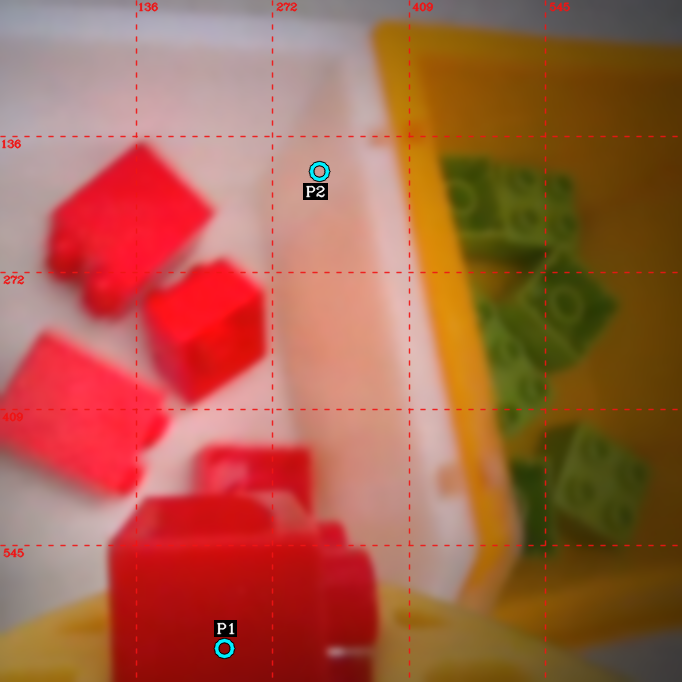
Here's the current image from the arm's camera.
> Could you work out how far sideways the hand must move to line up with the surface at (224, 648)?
left: 0.002 metres
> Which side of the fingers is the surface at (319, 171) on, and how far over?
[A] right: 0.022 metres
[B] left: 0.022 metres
A
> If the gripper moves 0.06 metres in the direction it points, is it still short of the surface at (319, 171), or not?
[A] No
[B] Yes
B
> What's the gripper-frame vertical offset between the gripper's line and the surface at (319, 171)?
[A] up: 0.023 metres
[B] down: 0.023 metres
A
